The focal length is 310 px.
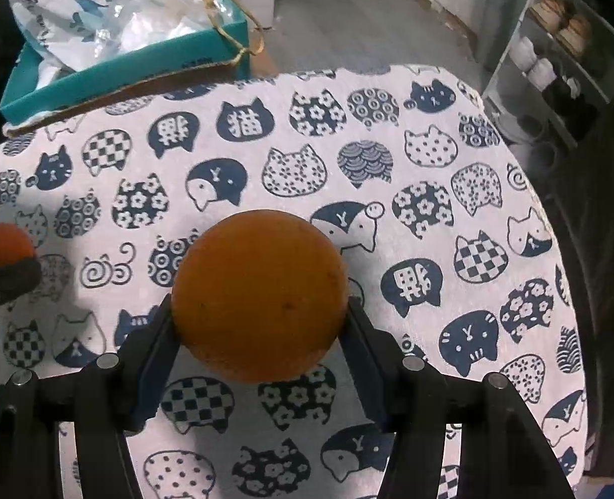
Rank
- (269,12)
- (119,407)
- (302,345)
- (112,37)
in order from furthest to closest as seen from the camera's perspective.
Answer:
(269,12)
(112,37)
(302,345)
(119,407)

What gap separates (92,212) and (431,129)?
0.830 ft

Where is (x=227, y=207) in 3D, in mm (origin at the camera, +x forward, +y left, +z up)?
(186, 49, 26)

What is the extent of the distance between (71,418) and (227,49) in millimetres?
382

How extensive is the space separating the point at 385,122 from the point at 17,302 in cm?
30.0

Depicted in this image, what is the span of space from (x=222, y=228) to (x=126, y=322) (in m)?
0.112

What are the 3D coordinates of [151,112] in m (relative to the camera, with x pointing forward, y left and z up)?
(0.185, 0.109, 0.097)

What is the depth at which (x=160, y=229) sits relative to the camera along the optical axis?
17.7 centimetres

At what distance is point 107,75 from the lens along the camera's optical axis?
0.262 m

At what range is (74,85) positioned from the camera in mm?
248

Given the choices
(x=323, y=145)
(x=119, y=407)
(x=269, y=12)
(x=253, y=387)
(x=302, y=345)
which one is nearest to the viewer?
(x=119, y=407)

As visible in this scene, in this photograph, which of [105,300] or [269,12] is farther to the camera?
[269,12]

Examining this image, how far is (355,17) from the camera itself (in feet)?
3.213

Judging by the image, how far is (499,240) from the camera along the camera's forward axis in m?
0.176

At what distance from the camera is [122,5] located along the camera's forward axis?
0.247 metres

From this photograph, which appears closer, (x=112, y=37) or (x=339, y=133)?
(x=339, y=133)

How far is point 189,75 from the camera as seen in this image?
31.8 cm

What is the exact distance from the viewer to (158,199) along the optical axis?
0.594 feet

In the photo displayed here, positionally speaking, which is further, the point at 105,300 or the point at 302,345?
the point at 105,300

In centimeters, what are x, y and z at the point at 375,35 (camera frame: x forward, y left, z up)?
(92.9, -28.6, 77.3)

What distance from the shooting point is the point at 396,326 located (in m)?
0.169

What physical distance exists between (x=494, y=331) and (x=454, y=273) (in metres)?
0.046

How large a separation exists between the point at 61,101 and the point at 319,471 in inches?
17.48
